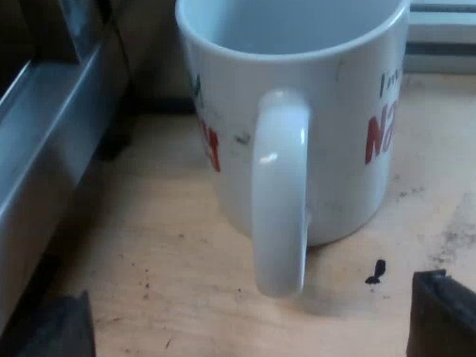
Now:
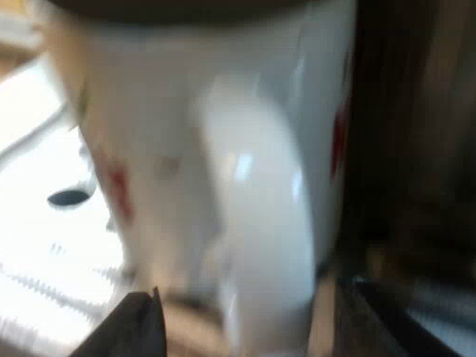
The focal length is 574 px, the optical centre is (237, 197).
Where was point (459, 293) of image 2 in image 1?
out of view
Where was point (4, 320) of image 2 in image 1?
out of view
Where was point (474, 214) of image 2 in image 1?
out of view
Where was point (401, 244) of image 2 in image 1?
out of view
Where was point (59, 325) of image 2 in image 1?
out of view
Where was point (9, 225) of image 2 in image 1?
out of view
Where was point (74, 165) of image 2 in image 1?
out of view
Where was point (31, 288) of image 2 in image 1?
out of view
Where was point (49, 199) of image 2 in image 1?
out of view
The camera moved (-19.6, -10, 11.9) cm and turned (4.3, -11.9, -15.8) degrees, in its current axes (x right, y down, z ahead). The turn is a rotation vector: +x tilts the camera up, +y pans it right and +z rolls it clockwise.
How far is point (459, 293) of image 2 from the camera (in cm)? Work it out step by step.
Match in image 1: out of view, so can't triangulate
Estimated depth ≈ 18.3 cm
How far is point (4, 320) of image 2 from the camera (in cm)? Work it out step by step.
Match in image 1: out of view, so can't triangulate
Estimated depth ≈ 18.5 cm
